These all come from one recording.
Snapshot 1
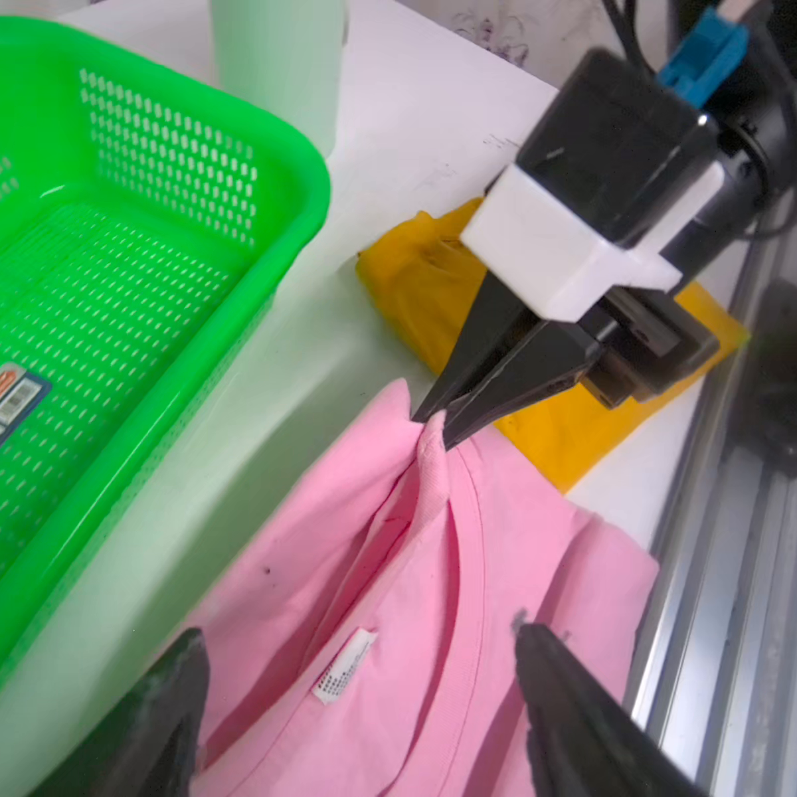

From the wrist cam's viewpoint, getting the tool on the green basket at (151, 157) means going up.
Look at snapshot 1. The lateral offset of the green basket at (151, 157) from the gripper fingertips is 15.2 cm left.
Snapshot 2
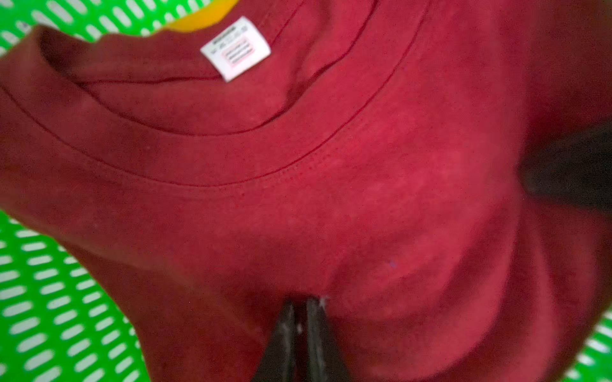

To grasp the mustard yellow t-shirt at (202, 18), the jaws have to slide left.
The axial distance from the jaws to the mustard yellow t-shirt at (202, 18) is 7.3 cm.
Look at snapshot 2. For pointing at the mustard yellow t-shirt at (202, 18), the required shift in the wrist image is up.
